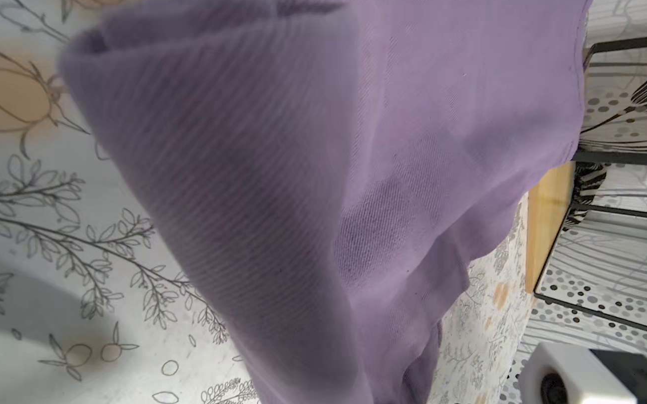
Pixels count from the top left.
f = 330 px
Work out how far the spot at column 144, row 303 is from the camera's viewpoint. Use meters. Tell me briefly. 0.103 meters.
Is the spot at column 394, row 279 farther from the camera than the spot at column 522, row 254, or is it the other way around? Tell me briefly. The spot at column 522, row 254, by depth.
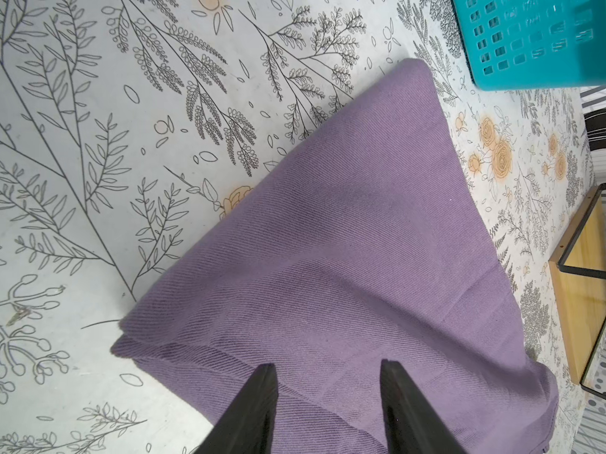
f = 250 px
Work out how far the spot at column 452, row 383 is from the camera's viewpoint. Use meters. Tell me briefly. 0.199 meters.
Is the spot at column 62, row 179 farther from the camera than the spot at column 558, row 272, or is it the other way around? Tell me briefly. The spot at column 558, row 272, by depth.
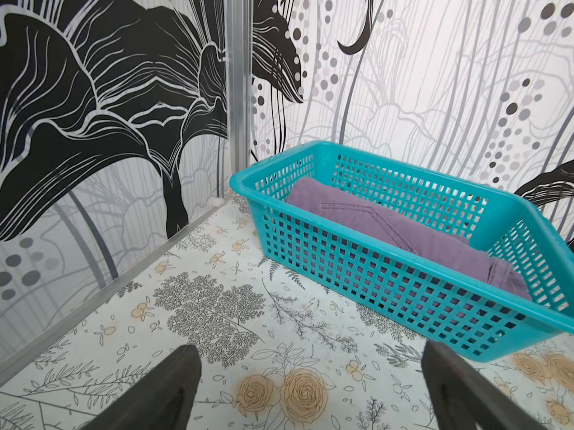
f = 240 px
Work out how far the spot at column 429, row 195 is from the camera's viewpoint. Use meters. Tell me briefly. 0.390 meters.
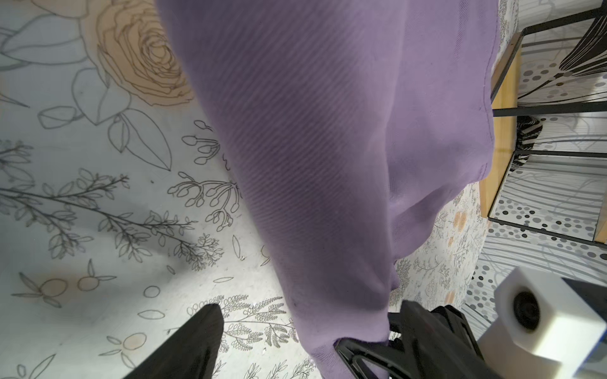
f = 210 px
Work out how far the spot at column 155, row 195 is from the camera's viewpoint. Use meters. Tell me briefly. 0.093 meters.
